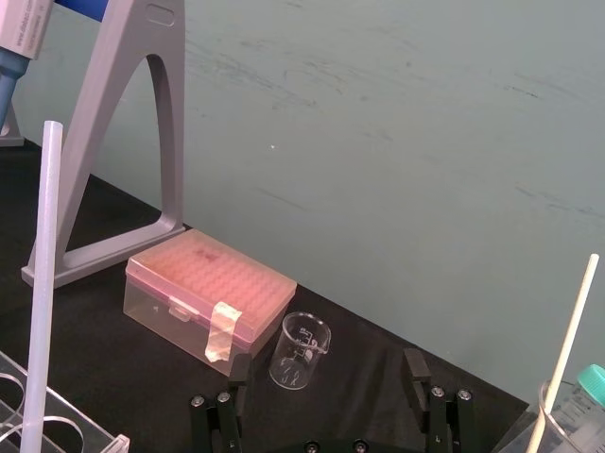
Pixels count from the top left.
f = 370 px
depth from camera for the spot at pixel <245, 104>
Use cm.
The depth is 68.1 cm.
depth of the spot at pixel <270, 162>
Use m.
About 0.699 m.
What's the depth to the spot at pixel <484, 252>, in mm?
It's roughly 608 mm from the lens.
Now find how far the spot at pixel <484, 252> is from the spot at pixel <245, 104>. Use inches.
Approximately 19.3 in.
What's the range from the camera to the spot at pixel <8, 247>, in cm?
Somewhere near 32.6 cm.
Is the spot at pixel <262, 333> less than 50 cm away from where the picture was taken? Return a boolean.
True
